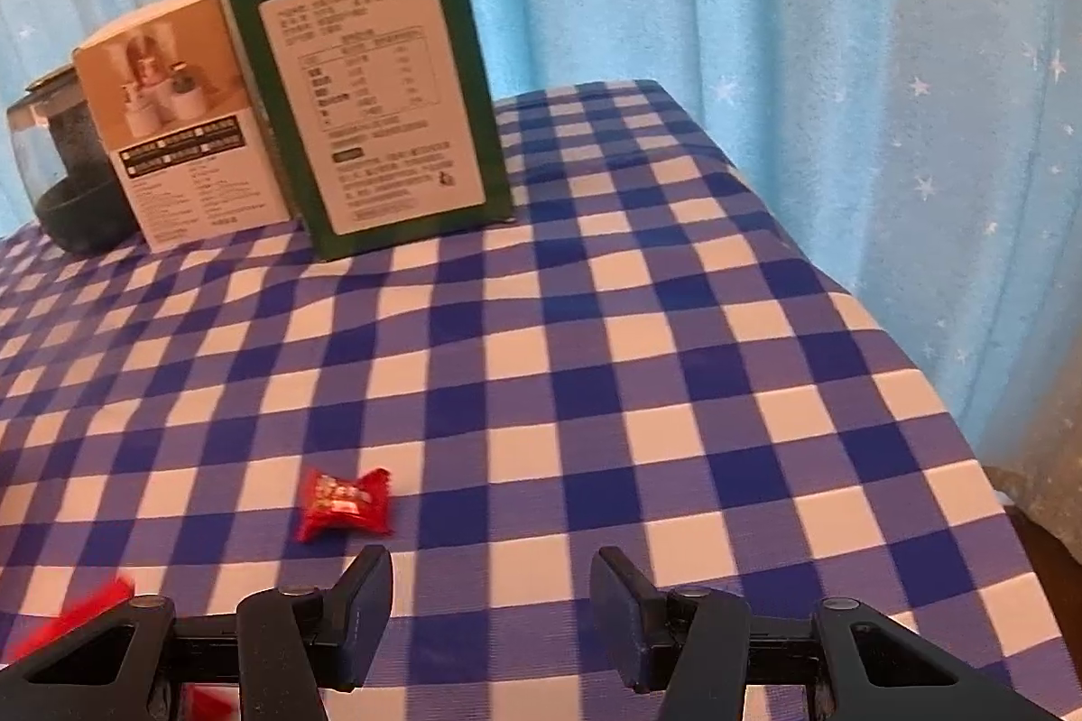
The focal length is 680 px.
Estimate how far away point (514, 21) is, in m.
0.589
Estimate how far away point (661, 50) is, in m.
0.572
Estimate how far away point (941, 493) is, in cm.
21.2
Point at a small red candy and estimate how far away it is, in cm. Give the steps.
Position in the image: (333, 502)
Edge pixels: (300, 505), (389, 502)
Apparent size = sqrt((389 - 300)**2 + (505 - 502)**2) = 89 px
Physical size ~ 3.5 cm
Distance from the camera = focal length * physical size / apparent size = 680 * 3.5 / 89 = 26.7 cm
